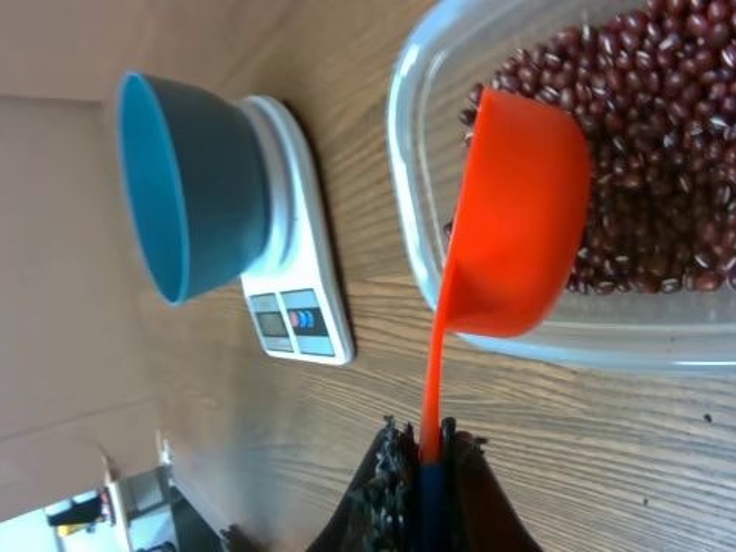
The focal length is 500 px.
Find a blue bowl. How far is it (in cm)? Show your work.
Location: (190, 154)
Edges: (177, 82), (213, 286)
Size in pixels = sqrt((213 - 177)^2 + (286 - 82)^2) = 207 px
Physical size ≈ 13.7 cm
Depth = focal length * physical size / size in pixels = 500 * 13.7 / 207 = 33.1 cm
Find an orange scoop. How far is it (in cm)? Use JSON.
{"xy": [522, 215], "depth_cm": 10.3}
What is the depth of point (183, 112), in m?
0.309
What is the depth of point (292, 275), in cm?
39.1
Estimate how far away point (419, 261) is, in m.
0.187
